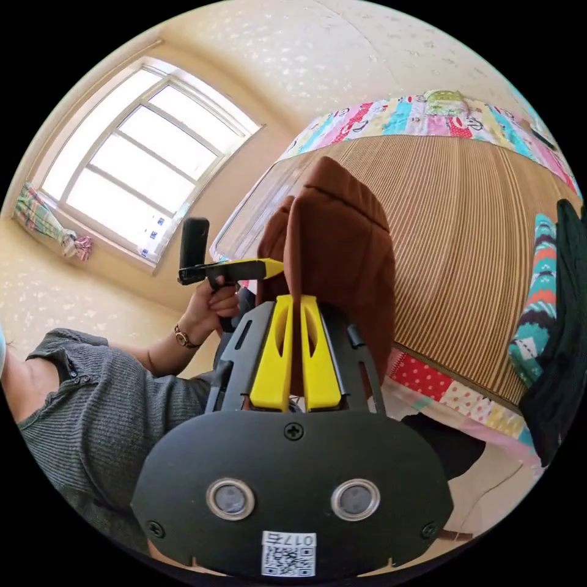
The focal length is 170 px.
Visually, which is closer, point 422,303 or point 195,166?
point 422,303

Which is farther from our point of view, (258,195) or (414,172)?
(258,195)

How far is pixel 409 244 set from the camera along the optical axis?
0.282 metres

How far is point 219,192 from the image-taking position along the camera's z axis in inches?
47.48

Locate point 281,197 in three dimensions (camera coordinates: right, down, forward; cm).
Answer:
(-5.6, -45.7, 69.3)

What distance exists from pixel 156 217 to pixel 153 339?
1.010m

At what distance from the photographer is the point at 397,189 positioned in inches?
13.44

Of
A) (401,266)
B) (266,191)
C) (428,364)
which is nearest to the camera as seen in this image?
(428,364)

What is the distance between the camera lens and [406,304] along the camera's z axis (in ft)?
0.840

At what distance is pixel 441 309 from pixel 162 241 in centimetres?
174.1

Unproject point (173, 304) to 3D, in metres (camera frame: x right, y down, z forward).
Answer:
(-1.133, 0.045, 1.393)

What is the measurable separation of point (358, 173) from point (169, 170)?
5.135 feet

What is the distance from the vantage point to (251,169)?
1233 mm

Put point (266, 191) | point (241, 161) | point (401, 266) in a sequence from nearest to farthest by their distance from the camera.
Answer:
point (401, 266) → point (266, 191) → point (241, 161)

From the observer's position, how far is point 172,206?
114.0cm

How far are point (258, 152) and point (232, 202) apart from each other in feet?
1.732

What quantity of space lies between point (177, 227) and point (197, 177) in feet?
1.648

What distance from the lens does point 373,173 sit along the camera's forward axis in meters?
0.402

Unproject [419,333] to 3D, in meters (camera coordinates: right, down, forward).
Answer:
(0.198, 0.053, 0.227)

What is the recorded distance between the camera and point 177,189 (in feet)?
3.638

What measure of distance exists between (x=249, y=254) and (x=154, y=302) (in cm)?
125.5

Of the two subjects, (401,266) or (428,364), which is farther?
(401,266)

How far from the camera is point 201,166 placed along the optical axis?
1.138 metres
